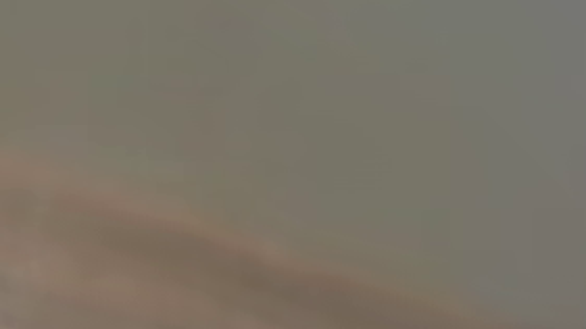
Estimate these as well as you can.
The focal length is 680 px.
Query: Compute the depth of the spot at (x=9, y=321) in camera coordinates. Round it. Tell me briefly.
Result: The distance from the camera to the spot at (x=9, y=321) is 16 inches.
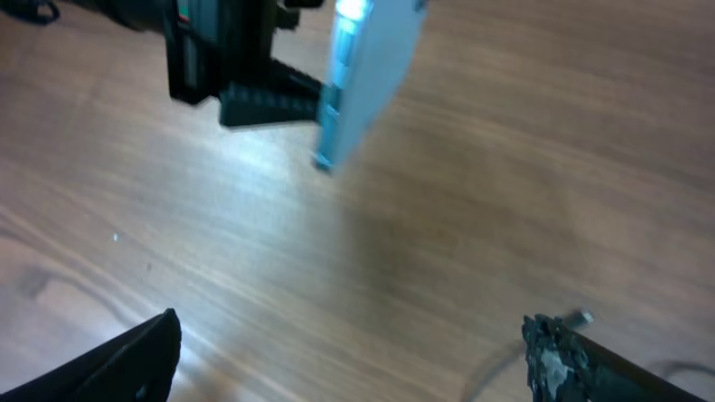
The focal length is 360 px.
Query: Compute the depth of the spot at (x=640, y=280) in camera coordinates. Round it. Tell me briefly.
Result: The distance from the camera to the spot at (x=640, y=280) is 15 inches.
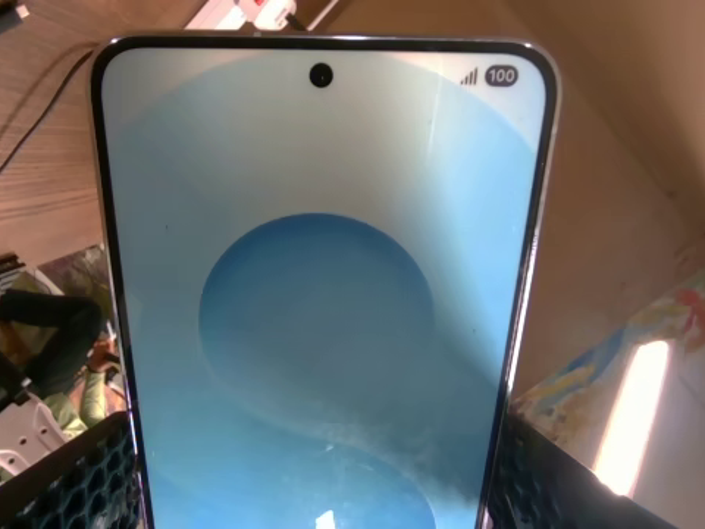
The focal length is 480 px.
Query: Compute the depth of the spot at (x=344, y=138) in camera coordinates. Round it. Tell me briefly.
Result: The distance from the camera to the spot at (x=344, y=138) is 3 inches.
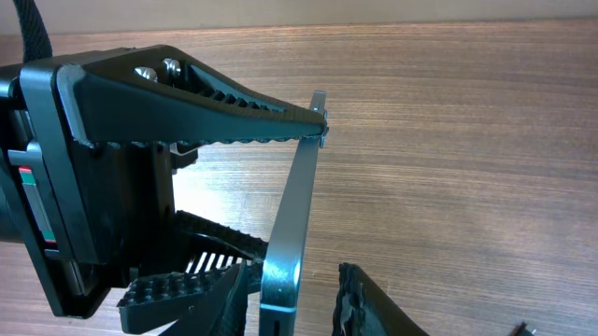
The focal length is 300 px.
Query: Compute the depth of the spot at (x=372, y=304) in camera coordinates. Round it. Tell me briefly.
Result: The distance from the camera to the spot at (x=372, y=304) is 3 inches.
